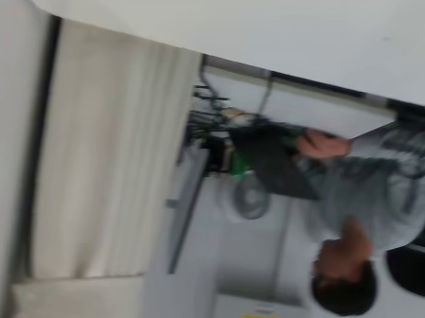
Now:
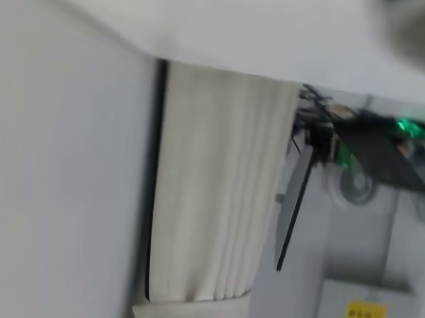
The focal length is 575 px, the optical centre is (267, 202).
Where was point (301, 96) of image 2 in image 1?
[196, 94]
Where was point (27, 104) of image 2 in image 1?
out of view
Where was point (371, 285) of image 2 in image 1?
[263, 300]
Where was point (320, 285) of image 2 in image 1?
[213, 300]
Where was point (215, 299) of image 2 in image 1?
[107, 276]
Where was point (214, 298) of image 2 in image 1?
[106, 275]
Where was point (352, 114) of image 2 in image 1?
[247, 120]
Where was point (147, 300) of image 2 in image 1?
[30, 278]
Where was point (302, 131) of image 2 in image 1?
[195, 140]
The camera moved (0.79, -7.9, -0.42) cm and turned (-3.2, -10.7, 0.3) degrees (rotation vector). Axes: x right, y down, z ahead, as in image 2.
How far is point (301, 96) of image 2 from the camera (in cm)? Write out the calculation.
Same point in image 1: (196, 94)
Lens distortion: small
Without the rotation = (196, 94) rotated by (3.2, 10.7, -0.3) degrees = (303, 61)
Shift in y = 61 − 96 = -35 px
Pixels from centre = 61 − 202 = -141 px
Depth = (focal length × move down − pixels from centre × move ahead) ÷ shift = (575 × (-7.9) − (-141) × (-0.42)) ÷ (-35) = (-4542.5 − 59.22) ÷ (-35) = -4601.72 ÷ (-35) = 131.5 cm
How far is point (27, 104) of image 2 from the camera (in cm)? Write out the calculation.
Same point in image 1: out of view, so can't triangulate
Depth ≈ 45.6 cm
